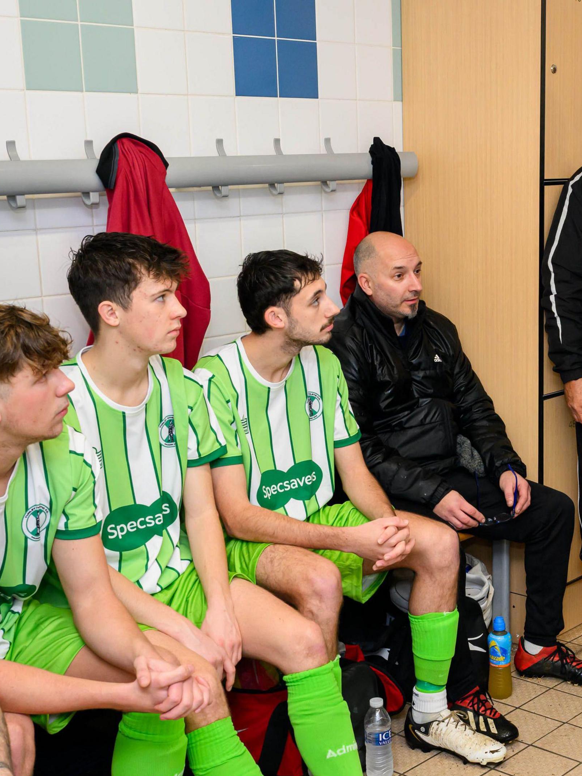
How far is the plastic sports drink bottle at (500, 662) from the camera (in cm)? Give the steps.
Edge pixels: (499, 615), (499, 699)
Physical size ≈ 23.2 cm
Size in the image = 699 − 615 = 84 px
Focal length ≈ 1080 px
Distance = focal length × physical size ÷ size in the image = 1080 × 23.2 ÷ 84 = 298.3 cm
